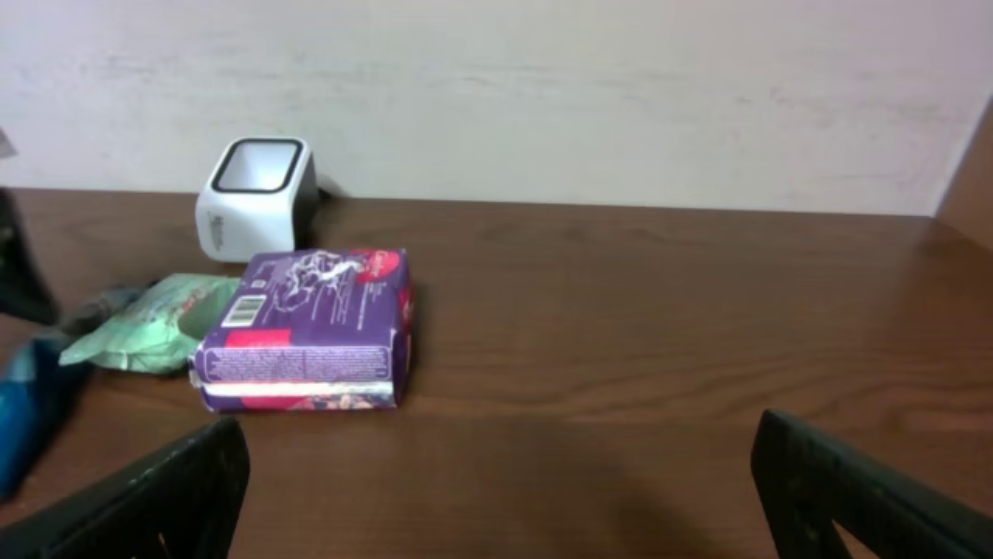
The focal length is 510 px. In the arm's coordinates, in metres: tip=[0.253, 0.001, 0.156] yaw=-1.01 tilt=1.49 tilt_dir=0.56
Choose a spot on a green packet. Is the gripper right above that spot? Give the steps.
Green packet: pixel (149, 336)
Where the gripper would land: below the picture
Offset right in the picture ~ -0.217 m
Offset up in the picture ~ 0.191 m
Picture right, in the arm's axes = (cos(yaw), sin(yaw)) = (cos(-1.01), sin(-1.01)) = (0.532, -0.847)
Picture up, in the arm's axes = (-sin(yaw), cos(yaw)) = (0.847, 0.532)
Move = offset right * picture right + offset up * picture up = -0.217 * (0.532, -0.847) + 0.191 * (0.847, 0.532) = (0.046, 0.285) m
Target = tip + move = (0.253, 0.001) + (0.046, 0.285) = (0.299, 0.286) m
Length of the move = sqrt(0.046**2 + 0.285**2) = 0.289 m
Lined up (within 0.02 m)? 0.289 >= 0.02, so no
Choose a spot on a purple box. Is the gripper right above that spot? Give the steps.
Purple box: pixel (304, 348)
Where the gripper would land: below the picture
Offset right in the picture ~ -0.107 m
Offset up in the picture ~ 0.166 m
Picture right, in the arm's axes = (cos(yaw), sin(yaw)) = (cos(-1.01), sin(-1.01)) = (0.532, -0.847)
Picture up, in the arm's axes = (-sin(yaw), cos(yaw)) = (0.847, 0.532)
Move = offset right * picture right + offset up * picture up = -0.107 * (0.532, -0.847) + 0.166 * (0.847, 0.532) = (0.084, 0.179) m
Target = tip + move = (0.253, 0.001) + (0.084, 0.179) = (0.337, 0.180) m
Length of the move = sqrt(0.084**2 + 0.179**2) = 0.198 m
Lined up (within 0.02 m)? 0.198 >= 0.02, so no
